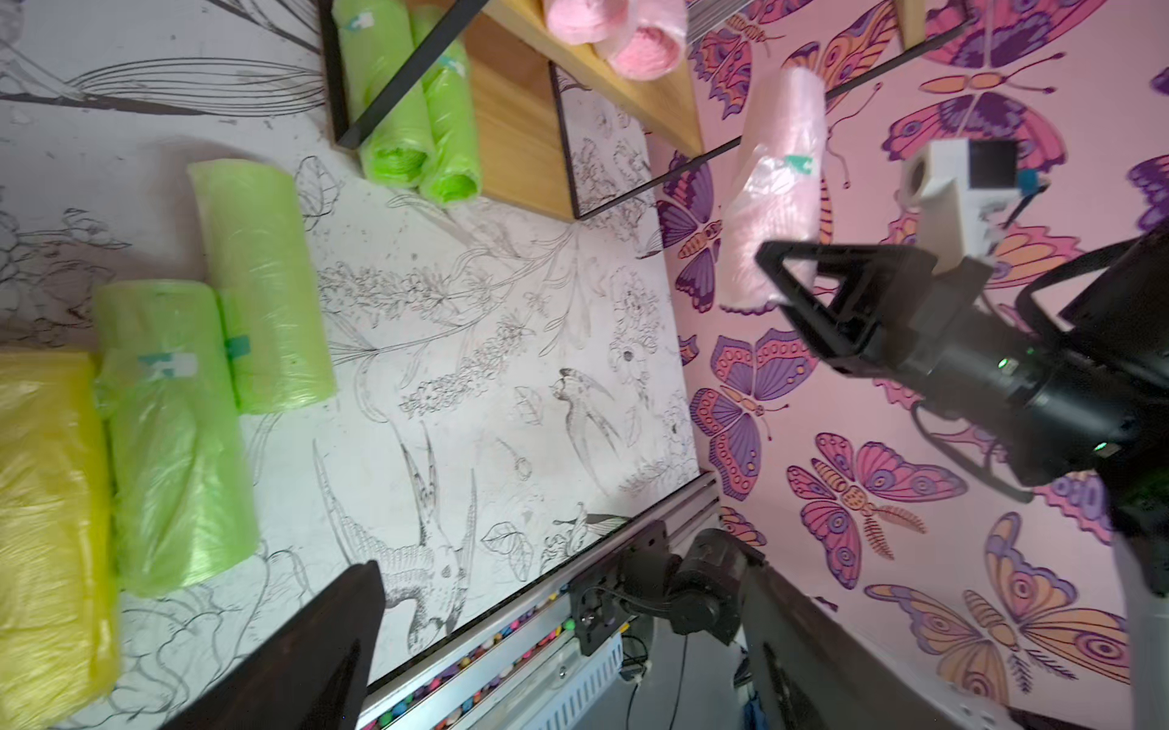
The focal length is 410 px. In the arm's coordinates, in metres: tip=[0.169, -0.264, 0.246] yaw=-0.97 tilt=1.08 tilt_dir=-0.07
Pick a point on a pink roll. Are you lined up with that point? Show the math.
Pink roll: pixel (773, 211)
Going straight down, the gripper lands at: (261, 529)
Error right in the image ≈ 0.177 m
Error up in the image ≈ 0.179 m
Image right, in the arm's axes = (cos(yaw), sin(yaw)) = (cos(-0.97), sin(-0.97)) = (0.565, -0.825)
Image up, in the arm's axes = (-sin(yaw), cos(yaw)) = (0.825, 0.565)
Move = error right * image right + error up * image up = 0.177 * (0.565, -0.825) + 0.179 * (0.825, 0.565) = (0.248, -0.045) m
Target = tip + move = (0.169, -0.264) + (0.248, -0.045) = (0.417, -0.309) m
Length of the move = sqrt(0.248^2 + (-0.045)^2) = 0.252 m
Lined up (within 0.02 m)? 0.252 >= 0.02, so no
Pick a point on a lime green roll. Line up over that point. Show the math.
Lime green roll: pixel (396, 153)
Going straight down, the gripper lands at: (261, 529)
Error right in the image ≈ 0.032 m
Error up in the image ≈ 0.251 m
Image right, in the arm's axes = (cos(yaw), sin(yaw)) = (cos(-0.97), sin(-0.97)) = (0.565, -0.825)
Image up, in the arm's axes = (-sin(yaw), cos(yaw)) = (0.825, 0.565)
Move = error right * image right + error up * image up = 0.032 * (0.565, -0.825) + 0.251 * (0.825, 0.565) = (0.225, 0.115) m
Target = tip + move = (0.169, -0.264) + (0.225, 0.115) = (0.394, -0.149) m
Length of the move = sqrt(0.225^2 + 0.115^2) = 0.253 m
Already lined up (within 0.02 m)? 0.253 >= 0.02, so no
